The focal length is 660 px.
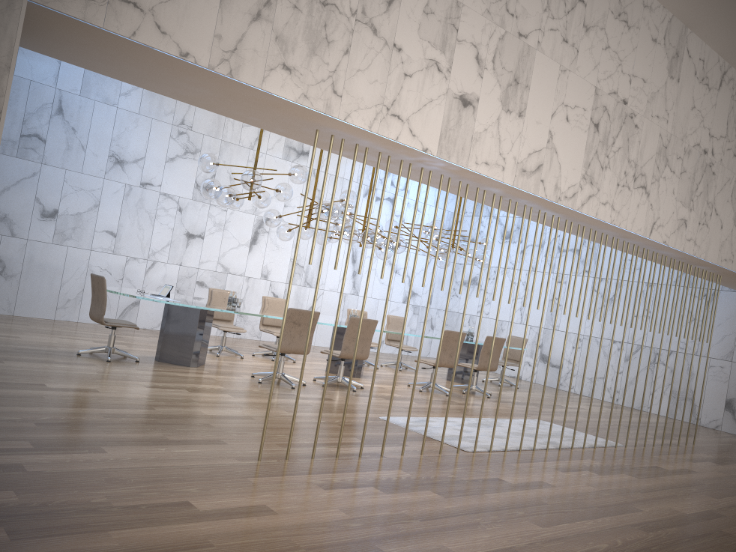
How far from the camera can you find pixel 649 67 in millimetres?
7220

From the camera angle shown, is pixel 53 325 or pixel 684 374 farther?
pixel 684 374

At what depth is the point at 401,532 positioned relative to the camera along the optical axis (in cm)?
383

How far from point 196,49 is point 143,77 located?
0.71m

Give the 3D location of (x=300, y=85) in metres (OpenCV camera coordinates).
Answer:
(-0.45, -1.27, 4.44)

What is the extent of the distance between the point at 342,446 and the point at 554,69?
12.9 ft

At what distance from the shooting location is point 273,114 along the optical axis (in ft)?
15.9

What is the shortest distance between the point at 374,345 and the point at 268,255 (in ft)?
10.3

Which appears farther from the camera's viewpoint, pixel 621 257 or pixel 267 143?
pixel 267 143

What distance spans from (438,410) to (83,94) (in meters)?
7.80

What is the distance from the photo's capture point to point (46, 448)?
4.26 metres

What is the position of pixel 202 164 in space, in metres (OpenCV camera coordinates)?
(-2.27, -1.53, 9.14)

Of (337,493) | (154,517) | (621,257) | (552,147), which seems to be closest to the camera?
(154,517)

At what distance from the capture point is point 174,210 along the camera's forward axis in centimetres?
1229

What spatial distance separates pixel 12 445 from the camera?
13.8 feet

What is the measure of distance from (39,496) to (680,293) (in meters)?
12.0

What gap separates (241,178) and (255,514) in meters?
5.64

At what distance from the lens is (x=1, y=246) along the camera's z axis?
10.5m

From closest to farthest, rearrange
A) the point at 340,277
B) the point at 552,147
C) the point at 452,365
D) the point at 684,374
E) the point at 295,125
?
1. the point at 295,125
2. the point at 552,147
3. the point at 452,365
4. the point at 684,374
5. the point at 340,277

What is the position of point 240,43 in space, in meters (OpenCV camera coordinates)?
(-0.79, -1.44, 4.13)

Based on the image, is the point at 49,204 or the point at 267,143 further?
the point at 267,143

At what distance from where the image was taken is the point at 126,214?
11.7 meters

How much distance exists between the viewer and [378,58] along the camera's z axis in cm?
484
